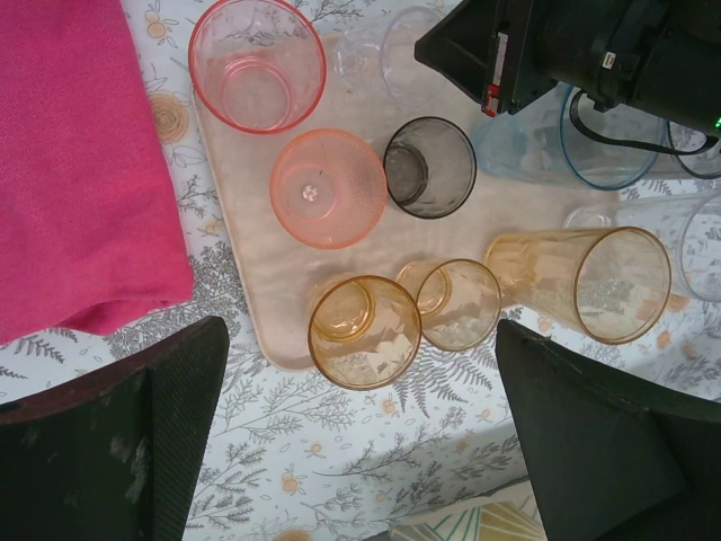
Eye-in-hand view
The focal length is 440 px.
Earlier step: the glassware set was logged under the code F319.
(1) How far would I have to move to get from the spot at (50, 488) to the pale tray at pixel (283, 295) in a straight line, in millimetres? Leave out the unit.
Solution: 320
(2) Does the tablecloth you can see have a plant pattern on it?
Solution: Yes, it does.
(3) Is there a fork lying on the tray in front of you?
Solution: No, there isn't.
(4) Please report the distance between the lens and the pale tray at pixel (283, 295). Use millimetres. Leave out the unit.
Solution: 385
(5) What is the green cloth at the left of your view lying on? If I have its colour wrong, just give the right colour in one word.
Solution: Pink
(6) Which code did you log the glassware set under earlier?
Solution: The glassware set was logged under the code F319.
